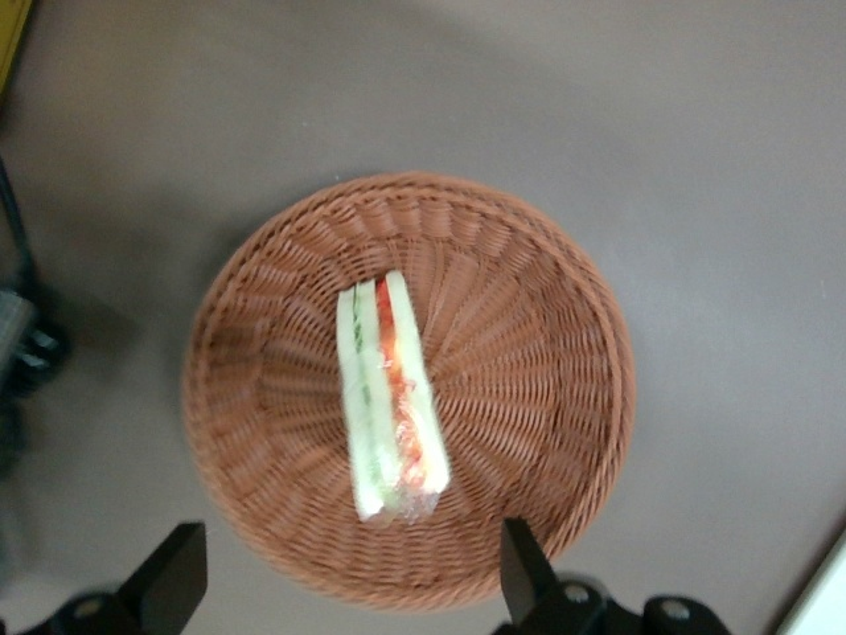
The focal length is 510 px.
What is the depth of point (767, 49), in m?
0.356
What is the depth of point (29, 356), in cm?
34.1
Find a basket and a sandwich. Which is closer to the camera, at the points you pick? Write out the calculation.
Basket: at (557, 331), depth ≈ 36.1 cm
Sandwich: at (390, 396), depth ≈ 28.7 cm
Comparison: 28.7 < 36.1
Closer to the camera: sandwich
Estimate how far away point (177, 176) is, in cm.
35.9
